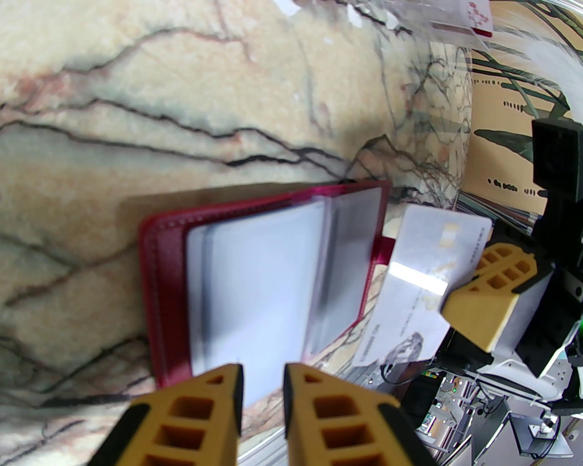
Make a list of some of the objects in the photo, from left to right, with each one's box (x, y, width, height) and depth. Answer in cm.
red card holder: [139, 181, 255, 206], 7.8 cm
clear plastic bag: [358, 0, 135, 50], 13.5 cm

